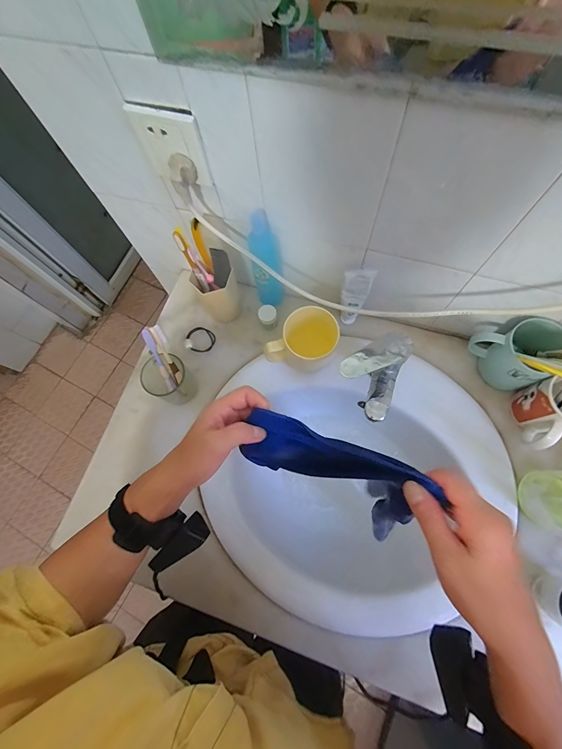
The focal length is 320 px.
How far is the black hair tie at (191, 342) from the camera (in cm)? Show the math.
Edge pixels: (184, 340), (216, 339)
True span ≈ 6.0 cm
Span in pixels = √((216 − 184)² + (340 − 339)²) = 32 px
Depth = focal length × true span / span in pixels = 320 × 6.0 / 32 = 60.0 cm
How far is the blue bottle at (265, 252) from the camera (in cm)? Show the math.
Edge pixels: (258, 209), (275, 308)
True span ≈ 16.7 cm
Span in pixels = √((275 − 258)² + (308 − 209)²) = 100 px
Depth = focal length × true span / span in pixels = 320 × 16.7 / 100 = 53.4 cm
